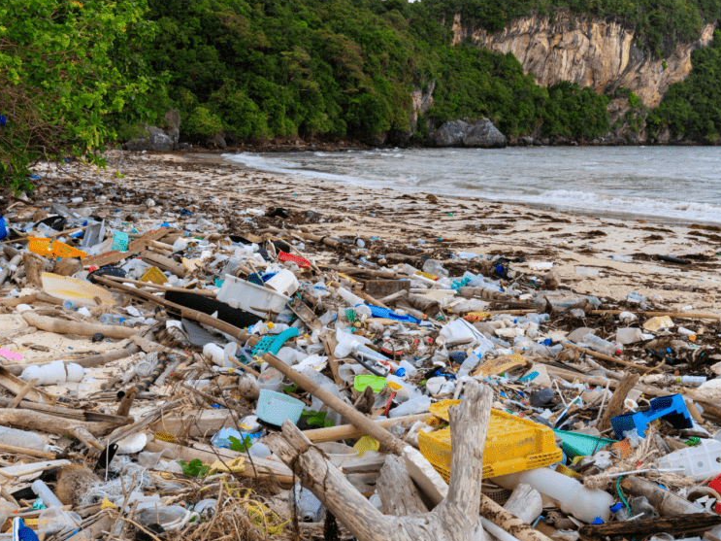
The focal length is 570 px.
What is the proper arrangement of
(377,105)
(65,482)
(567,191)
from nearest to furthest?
(65,482)
(567,191)
(377,105)

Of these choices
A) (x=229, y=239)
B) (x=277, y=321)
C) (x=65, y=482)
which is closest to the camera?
(x=65, y=482)

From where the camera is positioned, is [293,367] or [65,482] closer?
[65,482]

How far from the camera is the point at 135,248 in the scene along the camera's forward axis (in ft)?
22.0

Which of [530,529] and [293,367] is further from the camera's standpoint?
[293,367]

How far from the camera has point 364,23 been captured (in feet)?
207

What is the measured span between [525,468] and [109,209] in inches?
379

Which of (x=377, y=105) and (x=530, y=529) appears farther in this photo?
(x=377, y=105)

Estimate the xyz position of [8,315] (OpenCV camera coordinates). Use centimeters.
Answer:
(-278, 36, 474)

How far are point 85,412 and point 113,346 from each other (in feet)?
4.58

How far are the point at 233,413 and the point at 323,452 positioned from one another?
30.2 inches

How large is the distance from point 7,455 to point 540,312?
4924mm

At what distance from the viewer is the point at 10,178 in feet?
26.7

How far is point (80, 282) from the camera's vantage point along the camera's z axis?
5300 mm

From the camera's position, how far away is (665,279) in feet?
25.4

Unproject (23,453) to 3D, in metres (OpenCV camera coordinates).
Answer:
(-1.51, 0.82, 2.68)

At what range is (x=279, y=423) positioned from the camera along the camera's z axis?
325 cm

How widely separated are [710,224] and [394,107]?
50.1 metres

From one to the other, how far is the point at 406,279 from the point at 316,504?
14.0 feet

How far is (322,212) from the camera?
1290cm

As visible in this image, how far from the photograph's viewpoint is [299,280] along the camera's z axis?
596 cm

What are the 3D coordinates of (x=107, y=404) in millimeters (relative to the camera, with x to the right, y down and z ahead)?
(-1460, 778, 3417)

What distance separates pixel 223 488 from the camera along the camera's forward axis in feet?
7.90
